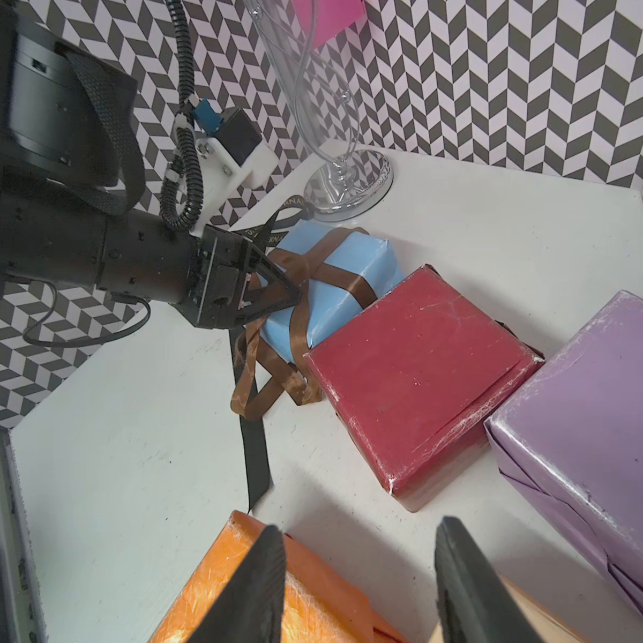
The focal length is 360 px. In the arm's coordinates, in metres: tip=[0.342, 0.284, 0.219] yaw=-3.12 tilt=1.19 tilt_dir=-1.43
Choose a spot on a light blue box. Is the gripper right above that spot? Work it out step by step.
Light blue box: at (363, 255)
Where the gripper would land: (431, 616)
Gap right in the image: about -0.011 m
Gap up in the image: about 0.259 m
Image right, in the arm's axes = (cos(yaw), sin(yaw)) = (cos(-3.12), sin(-3.12)) = (-1.000, -0.022)
Image up, in the arm's axes = (-sin(yaw), cos(yaw)) = (0.022, -1.000)
Move = gap right * image right + gap up * image up = -0.011 * (-1.000, -0.022) + 0.259 * (0.022, -1.000) = (0.017, -0.259) m
New position = tip + move = (0.342, 0.284) + (0.017, -0.259) = (0.359, 0.025) m
Distance to move = sqrt(0.017^2 + (-0.259)^2) = 0.260 m
Lined up (within 0.02 m)? 0.260 >= 0.02, so no
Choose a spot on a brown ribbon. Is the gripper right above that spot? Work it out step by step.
Brown ribbon: at (306, 266)
Where the gripper would land: (431, 616)
Gap right in the image: about -0.071 m
Gap up in the image: about 0.269 m
Image right, in the arm's axes = (cos(yaw), sin(yaw)) = (cos(-3.12), sin(-3.12)) = (-1.000, -0.022)
Image up, in the arm's axes = (-sin(yaw), cos(yaw)) = (0.022, -1.000)
Move = gap right * image right + gap up * image up = -0.071 * (-1.000, -0.022) + 0.269 * (0.022, -1.000) = (0.077, -0.267) m
New position = tip + move = (0.342, 0.284) + (0.077, -0.267) = (0.419, 0.017) m
Distance to move = sqrt(0.077^2 + (-0.267)^2) = 0.278 m
Lined up (within 0.02 m)? 0.278 >= 0.02, so no
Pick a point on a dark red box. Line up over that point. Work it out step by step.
Dark red box: at (420, 367)
Where the gripper would land: (431, 616)
Gap right in the image: about 0.024 m, after correcting for the viewing angle (in raw pixels, the point is left of the landing spot)
Gap up in the image: about 0.133 m
Image right, in the arm's axes = (cos(yaw), sin(yaw)) = (cos(-3.12), sin(-3.12)) = (-1.000, -0.022)
Image up, in the arm's axes = (-sin(yaw), cos(yaw)) = (0.022, -1.000)
Move = gap right * image right + gap up * image up = 0.024 * (-1.000, -0.022) + 0.133 * (0.022, -1.000) = (-0.021, -0.134) m
New position = tip + move = (0.342, 0.284) + (-0.021, -0.134) = (0.321, 0.150) m
Distance to move = sqrt((-0.021)^2 + (-0.134)^2) = 0.136 m
Lined up already (within 0.02 m)? 0.136 >= 0.02, so no
